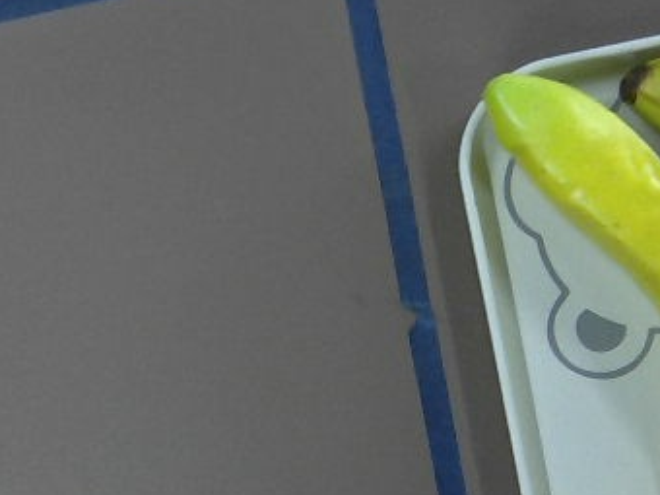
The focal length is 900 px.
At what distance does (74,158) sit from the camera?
1.048 feet

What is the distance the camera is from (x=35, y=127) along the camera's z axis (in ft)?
1.046

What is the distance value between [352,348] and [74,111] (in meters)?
0.131

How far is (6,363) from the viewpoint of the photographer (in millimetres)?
324

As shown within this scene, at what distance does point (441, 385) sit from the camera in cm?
32.4

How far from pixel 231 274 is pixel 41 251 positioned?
0.071 meters

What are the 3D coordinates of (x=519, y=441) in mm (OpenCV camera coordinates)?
(63, 66, 313)

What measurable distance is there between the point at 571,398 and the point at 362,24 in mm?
148

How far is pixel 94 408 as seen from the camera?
0.325m

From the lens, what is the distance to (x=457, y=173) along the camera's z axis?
32.0 cm

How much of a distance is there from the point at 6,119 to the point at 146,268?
75 millimetres

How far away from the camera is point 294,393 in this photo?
12.75 inches

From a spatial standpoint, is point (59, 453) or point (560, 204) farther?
point (59, 453)

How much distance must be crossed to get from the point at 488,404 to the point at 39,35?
8.13 inches

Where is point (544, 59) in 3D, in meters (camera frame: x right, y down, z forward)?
(0.071, -0.063, 0.312)

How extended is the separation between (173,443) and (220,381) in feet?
0.095

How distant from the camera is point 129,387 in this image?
0.324 m

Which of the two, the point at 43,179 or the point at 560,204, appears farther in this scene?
the point at 43,179

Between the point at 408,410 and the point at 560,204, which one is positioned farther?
the point at 408,410

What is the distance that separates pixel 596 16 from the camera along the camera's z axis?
0.317m

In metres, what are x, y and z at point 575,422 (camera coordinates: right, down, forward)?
(0.084, 0.061, 0.323)
